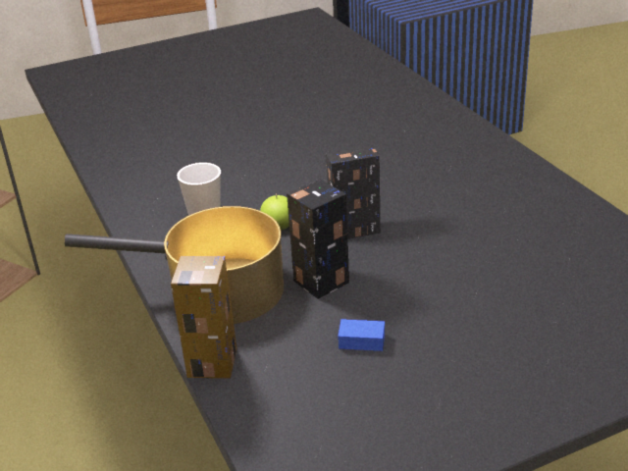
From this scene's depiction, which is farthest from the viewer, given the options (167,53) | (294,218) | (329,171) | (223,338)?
(167,53)

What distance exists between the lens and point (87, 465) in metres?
2.12

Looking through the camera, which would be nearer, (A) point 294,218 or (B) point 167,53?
(A) point 294,218

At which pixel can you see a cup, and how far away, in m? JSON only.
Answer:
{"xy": [200, 186], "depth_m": 1.717}

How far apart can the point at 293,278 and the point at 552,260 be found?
18.56 inches

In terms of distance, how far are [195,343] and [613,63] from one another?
9.878 feet

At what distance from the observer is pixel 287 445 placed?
1.30 meters

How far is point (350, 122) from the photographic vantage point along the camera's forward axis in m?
2.15

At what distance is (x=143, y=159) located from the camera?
2.05 m

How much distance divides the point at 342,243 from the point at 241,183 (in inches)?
17.49

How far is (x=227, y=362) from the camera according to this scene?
1.41 meters

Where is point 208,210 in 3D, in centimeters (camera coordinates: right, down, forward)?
(-19.0, -4.5, 163.1)

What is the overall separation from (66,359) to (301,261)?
111.5 centimetres

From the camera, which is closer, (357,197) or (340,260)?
(340,260)

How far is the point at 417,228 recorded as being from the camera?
69.03 inches

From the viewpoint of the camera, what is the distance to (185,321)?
136.5 centimetres

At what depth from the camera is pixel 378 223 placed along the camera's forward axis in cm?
173.1

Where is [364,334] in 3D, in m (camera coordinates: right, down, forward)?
(0.081, 0.159, 1.455)
